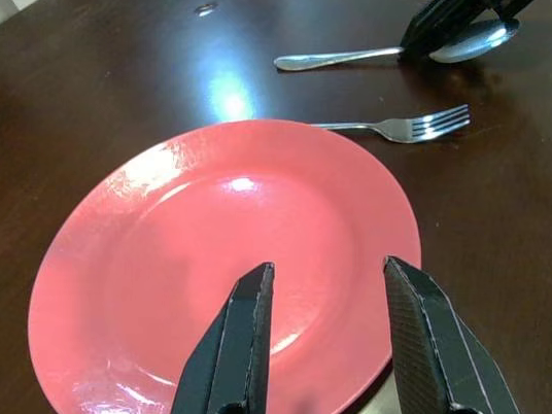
<question>depth of the spot at (545,73)</question>
<answer>29.9 cm</answer>
<question>Depth reading at the spot at (250,340)?</question>
<answer>7.6 cm</answer>
<question>Is the spot at (511,246) nearer than 30 cm to the camera or not?</question>
<answer>yes</answer>
